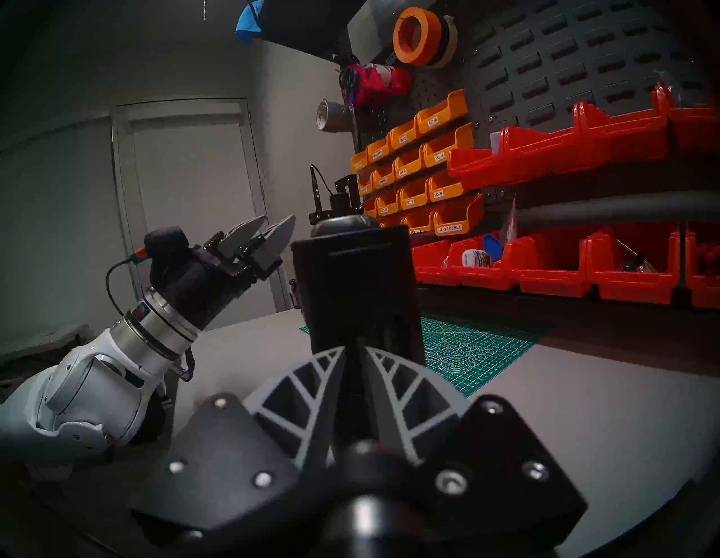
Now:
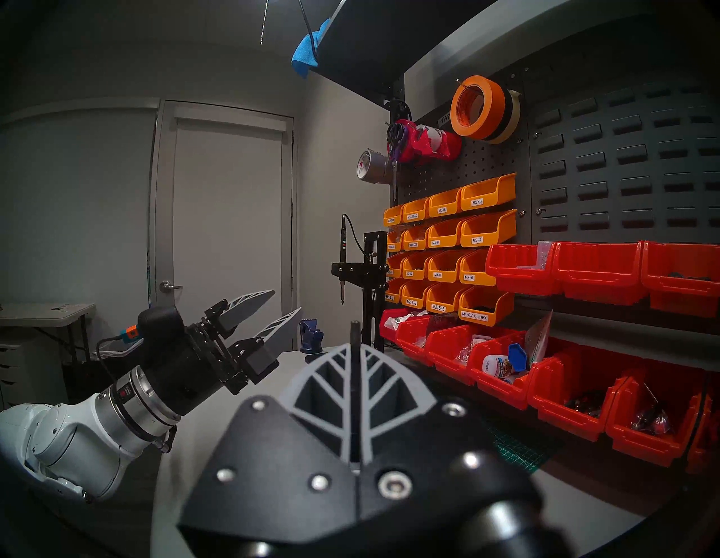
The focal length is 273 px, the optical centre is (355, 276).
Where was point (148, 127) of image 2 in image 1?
[105, 136]
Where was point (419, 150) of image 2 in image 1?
[372, 87]
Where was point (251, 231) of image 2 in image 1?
[226, 219]
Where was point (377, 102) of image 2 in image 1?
[326, 57]
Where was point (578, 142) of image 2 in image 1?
[514, 49]
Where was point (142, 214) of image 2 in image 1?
[114, 223]
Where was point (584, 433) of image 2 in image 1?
[568, 289]
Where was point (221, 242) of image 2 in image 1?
[198, 236]
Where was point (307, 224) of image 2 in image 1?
[280, 201]
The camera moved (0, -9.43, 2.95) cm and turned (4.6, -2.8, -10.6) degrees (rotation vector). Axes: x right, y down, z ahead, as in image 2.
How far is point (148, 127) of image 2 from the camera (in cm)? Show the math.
In image 1: (105, 136)
Lens distortion: too large to triangulate
Depth by eye ≈ 181.6 cm
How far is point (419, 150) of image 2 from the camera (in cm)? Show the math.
In image 1: (372, 87)
Lens distortion: too large to triangulate
Depth by eye ≈ 62.5 cm
